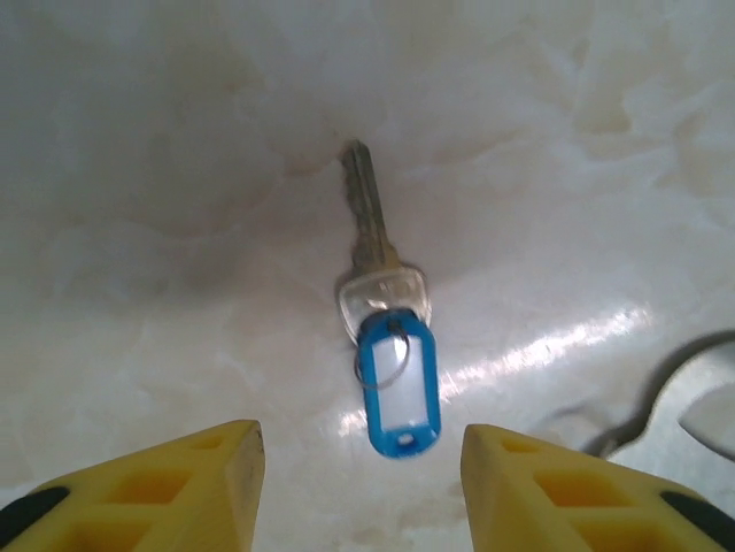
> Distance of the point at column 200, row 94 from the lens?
10.6 centimeters.
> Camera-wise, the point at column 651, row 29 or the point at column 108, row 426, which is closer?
The point at column 651, row 29 is closer to the camera.
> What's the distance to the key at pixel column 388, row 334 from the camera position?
Roughly 12.2 centimeters.
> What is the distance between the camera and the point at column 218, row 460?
Maybe 7.3 centimeters.
